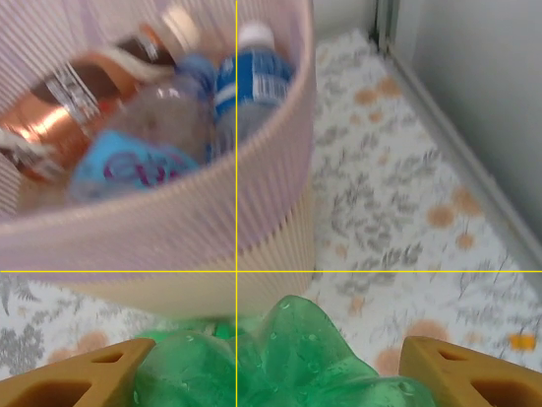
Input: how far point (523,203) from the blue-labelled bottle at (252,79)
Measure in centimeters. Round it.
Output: 49 centimeters
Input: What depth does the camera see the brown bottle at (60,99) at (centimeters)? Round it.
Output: Approximately 26 centimeters.
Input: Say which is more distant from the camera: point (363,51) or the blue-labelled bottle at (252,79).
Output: It would be point (363,51).
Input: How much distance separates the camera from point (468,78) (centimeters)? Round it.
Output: Point (468,78) sits about 58 centimeters away.
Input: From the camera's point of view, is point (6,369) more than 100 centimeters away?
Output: No.
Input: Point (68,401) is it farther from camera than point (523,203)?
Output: No.
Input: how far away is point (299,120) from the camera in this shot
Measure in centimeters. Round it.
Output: Approximately 17 centimeters.
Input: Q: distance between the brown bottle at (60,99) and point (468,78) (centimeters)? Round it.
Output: Around 56 centimeters.
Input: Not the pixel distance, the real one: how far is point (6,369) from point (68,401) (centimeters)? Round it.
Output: My estimate is 49 centimeters.
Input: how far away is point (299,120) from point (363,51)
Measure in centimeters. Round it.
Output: Around 46 centimeters, point to point.
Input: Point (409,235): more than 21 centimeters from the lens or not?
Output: Yes.
